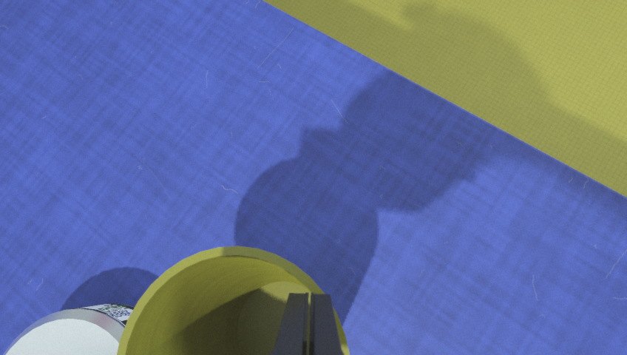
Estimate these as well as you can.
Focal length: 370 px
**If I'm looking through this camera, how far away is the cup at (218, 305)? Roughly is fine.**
0.17 m.

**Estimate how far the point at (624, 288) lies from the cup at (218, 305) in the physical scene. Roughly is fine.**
0.19 m.

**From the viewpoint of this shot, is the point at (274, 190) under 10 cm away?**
No.

